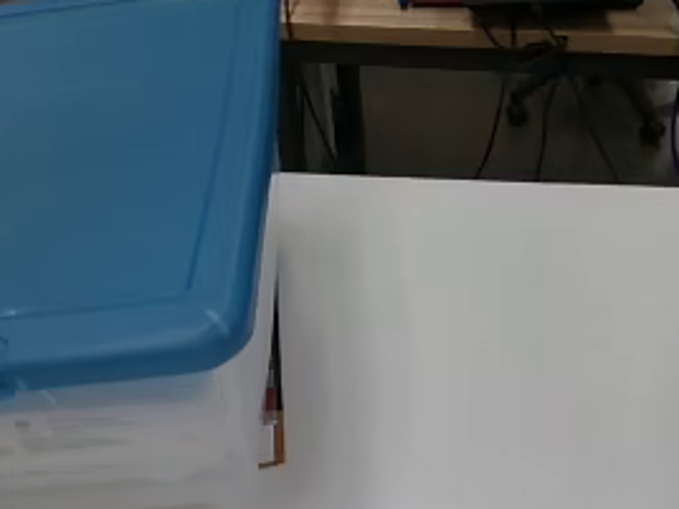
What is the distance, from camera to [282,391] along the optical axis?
1.905 ft

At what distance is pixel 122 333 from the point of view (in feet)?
1.170

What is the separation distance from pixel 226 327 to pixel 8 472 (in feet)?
0.605

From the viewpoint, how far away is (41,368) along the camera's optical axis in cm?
35.3

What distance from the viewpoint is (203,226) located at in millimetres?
406

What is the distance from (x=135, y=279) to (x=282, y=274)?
0.983 ft

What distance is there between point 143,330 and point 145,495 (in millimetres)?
175

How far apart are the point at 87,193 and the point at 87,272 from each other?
0.066 meters

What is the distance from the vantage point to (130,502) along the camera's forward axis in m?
0.491

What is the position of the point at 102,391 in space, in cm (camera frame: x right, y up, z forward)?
(-12.0, -6.9, 39.0)

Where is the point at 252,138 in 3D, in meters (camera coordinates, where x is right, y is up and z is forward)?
(-0.052, 0.069, 0.458)

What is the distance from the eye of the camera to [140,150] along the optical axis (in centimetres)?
46.2

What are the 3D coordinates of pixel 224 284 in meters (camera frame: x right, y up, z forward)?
(-0.056, -0.015, 0.373)

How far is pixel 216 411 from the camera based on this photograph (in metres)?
0.419

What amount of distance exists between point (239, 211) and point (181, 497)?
0.202 meters

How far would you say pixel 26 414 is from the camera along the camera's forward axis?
0.399 m

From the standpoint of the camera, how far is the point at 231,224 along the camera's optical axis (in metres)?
0.404
